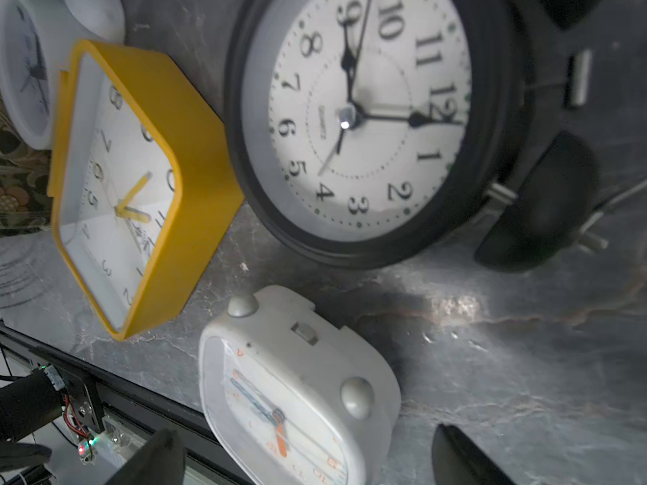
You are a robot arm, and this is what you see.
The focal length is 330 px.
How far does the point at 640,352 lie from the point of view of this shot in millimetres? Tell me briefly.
Estimated at 102 mm.
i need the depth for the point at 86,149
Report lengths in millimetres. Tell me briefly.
The camera is 193 mm from the point at 86,149.
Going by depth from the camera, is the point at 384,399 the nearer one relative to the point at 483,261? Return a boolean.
False
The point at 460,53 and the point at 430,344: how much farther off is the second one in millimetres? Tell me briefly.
The point at 430,344 is 61 mm farther back.
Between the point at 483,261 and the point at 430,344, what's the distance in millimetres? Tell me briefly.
Best guess: 61 mm.
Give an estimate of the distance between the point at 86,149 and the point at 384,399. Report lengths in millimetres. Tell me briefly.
209 mm
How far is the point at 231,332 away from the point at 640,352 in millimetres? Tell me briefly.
It comes to 135 mm.
